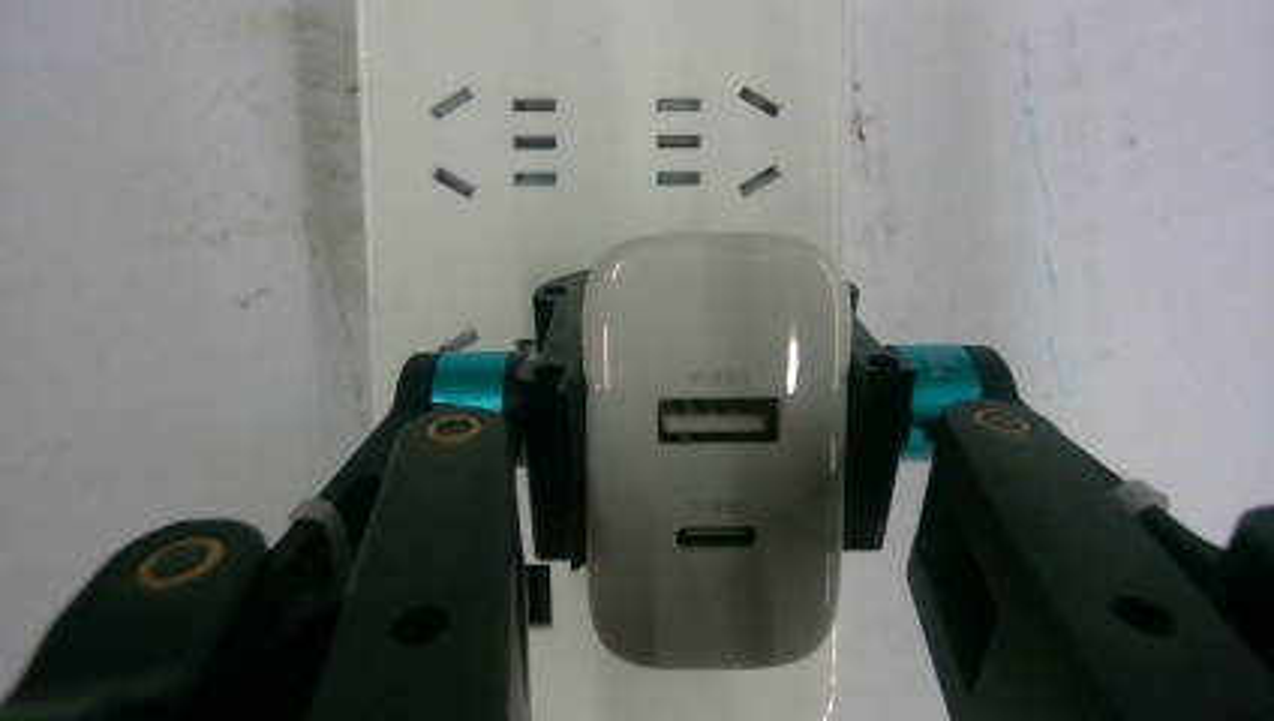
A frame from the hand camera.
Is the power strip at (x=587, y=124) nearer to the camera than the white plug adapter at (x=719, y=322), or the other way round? the white plug adapter
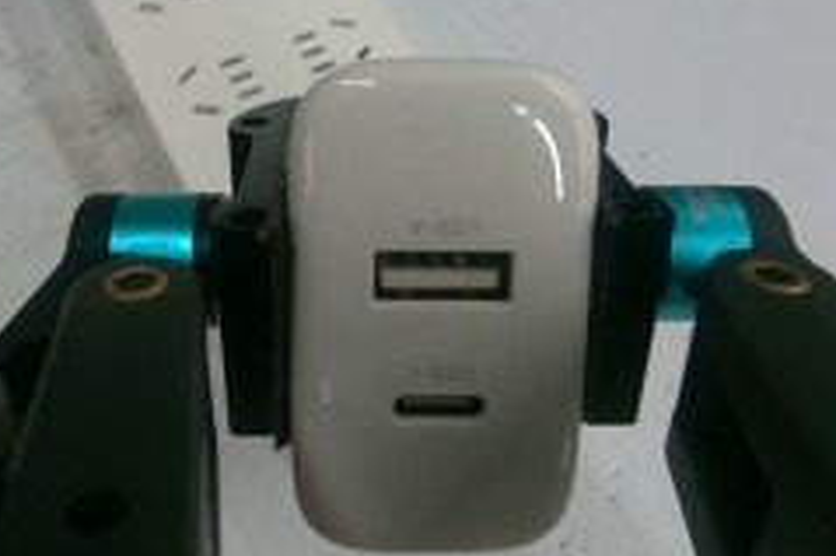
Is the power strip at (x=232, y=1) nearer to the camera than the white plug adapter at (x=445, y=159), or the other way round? the white plug adapter
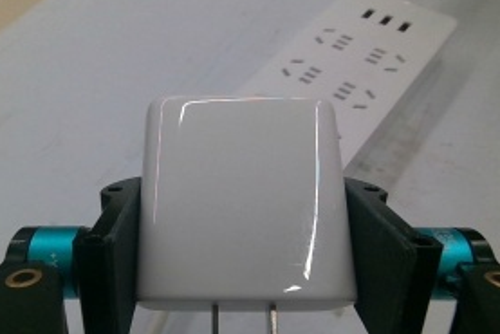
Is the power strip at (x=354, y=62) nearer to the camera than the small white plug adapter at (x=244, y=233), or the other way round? the small white plug adapter
